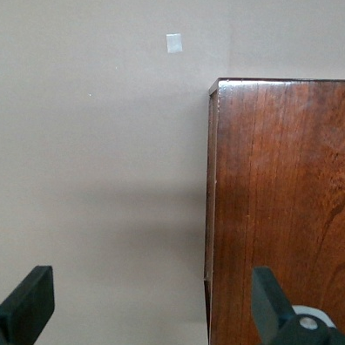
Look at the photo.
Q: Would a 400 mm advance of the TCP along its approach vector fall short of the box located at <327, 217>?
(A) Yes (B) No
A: (B) No
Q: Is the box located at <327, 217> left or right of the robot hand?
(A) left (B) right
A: (B) right
